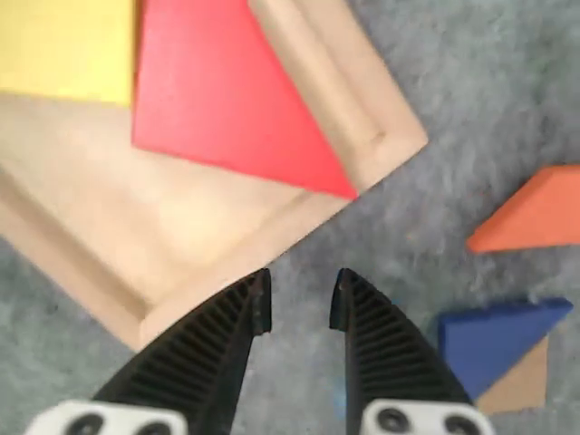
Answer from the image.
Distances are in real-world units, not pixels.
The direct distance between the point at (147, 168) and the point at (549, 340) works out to 16.4 cm.
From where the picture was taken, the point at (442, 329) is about 15.2 cm away.
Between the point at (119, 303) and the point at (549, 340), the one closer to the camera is the point at (119, 303).
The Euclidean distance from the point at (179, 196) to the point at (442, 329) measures 10.5 cm.
